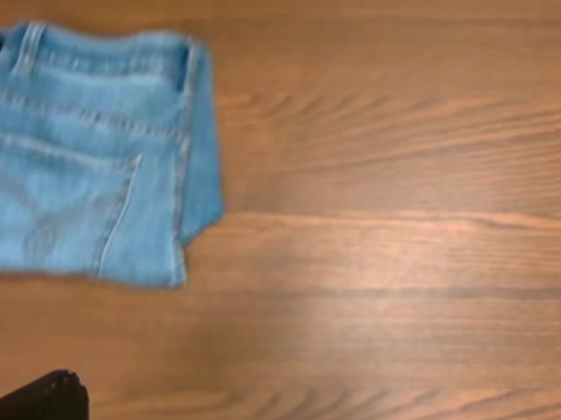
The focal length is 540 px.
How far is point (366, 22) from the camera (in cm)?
56.1
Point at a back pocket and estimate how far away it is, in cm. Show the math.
Pixel: (50, 190)
Edge pixels: (34, 270), (58, 148)
Span in pixels = sqrt((58 - 34)^2 + (270 - 148)^2) = 124 px
Real span: about 10.5 cm
Distance = focal length * real span / span in pixels = 540 * 10.5 / 124 = 45.7 cm
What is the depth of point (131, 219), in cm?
45.8
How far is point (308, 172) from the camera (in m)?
0.522
